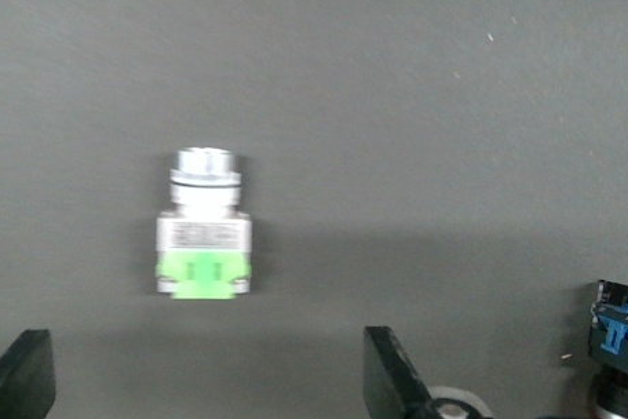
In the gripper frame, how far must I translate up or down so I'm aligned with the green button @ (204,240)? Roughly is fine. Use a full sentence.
The up/down move of the end effector in its own frame that lines it up with the green button @ (204,240) is 1 in up.
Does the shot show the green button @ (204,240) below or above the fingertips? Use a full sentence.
In the shot, the green button @ (204,240) is above the fingertips.
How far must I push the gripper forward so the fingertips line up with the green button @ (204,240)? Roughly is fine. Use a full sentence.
For the fingertips to be even with the green button @ (204,240), the arm must advance 3 in.
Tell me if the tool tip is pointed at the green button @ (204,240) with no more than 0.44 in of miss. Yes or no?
No
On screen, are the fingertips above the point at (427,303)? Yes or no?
No.
